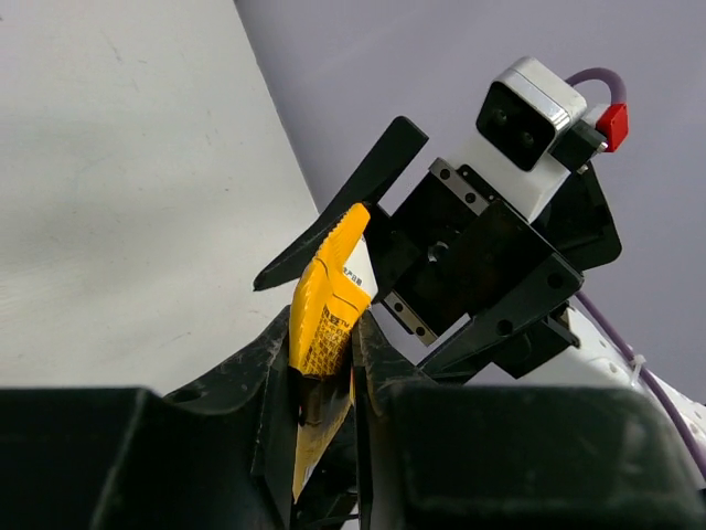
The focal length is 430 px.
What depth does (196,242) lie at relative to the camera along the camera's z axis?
493 millimetres

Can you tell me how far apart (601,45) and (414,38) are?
25.4 cm

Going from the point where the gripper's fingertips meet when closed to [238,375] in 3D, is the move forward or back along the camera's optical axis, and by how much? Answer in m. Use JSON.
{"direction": "back", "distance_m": 0.061}

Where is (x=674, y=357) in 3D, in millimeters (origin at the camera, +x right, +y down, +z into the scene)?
(468, 125, 608)

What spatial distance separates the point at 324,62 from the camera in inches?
28.26

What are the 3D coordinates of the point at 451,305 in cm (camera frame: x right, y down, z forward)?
(6.3, 2.1, 25.6)

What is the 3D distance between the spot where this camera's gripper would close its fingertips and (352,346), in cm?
3.2

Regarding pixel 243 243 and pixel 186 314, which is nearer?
pixel 186 314

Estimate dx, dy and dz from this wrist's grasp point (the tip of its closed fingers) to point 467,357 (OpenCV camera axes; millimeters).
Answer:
(65, 26, 62)

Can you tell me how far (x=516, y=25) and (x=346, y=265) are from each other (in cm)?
61.5

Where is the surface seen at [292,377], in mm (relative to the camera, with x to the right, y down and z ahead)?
(-13, 28, 113)

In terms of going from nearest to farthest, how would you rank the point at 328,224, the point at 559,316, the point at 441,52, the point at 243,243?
the point at 328,224
the point at 559,316
the point at 243,243
the point at 441,52

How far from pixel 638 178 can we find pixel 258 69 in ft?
1.924

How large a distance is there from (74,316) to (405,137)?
0.307 m

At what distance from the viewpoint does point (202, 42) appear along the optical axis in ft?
1.966

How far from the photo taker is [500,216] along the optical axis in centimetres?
22.7

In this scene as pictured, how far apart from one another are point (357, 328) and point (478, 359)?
12.9cm

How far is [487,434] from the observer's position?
40mm

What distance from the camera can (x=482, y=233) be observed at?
23.3 centimetres

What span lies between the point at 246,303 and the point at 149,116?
0.790ft

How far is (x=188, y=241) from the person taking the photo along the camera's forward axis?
48.3 centimetres

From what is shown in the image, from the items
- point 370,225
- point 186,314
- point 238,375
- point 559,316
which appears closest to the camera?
point 238,375

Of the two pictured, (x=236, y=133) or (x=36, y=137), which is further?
(x=236, y=133)

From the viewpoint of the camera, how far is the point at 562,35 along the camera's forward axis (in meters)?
0.571

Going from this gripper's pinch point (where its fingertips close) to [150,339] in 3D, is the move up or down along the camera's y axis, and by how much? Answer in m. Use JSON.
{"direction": "down", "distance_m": 0.050}

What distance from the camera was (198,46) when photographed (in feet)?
1.933

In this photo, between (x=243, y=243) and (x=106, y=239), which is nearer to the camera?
(x=106, y=239)
